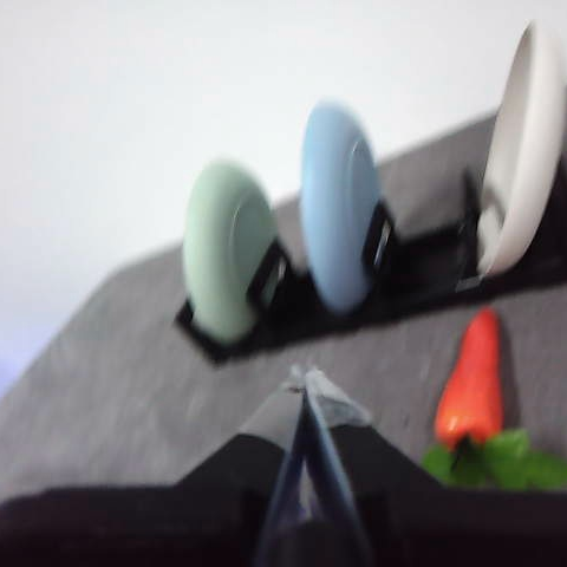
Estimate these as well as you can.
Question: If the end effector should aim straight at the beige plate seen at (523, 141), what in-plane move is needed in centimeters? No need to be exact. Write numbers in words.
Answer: right: fourteen centimetres and up: three centimetres

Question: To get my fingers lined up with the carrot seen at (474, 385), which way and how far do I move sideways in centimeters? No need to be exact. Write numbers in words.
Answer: right: eleven centimetres

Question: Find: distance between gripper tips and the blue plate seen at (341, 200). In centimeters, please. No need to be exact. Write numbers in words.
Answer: thirty-one centimetres

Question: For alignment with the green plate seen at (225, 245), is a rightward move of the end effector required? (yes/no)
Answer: no

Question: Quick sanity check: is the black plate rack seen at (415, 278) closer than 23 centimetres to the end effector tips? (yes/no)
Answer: no

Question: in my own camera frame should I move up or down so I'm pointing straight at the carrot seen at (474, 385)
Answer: down

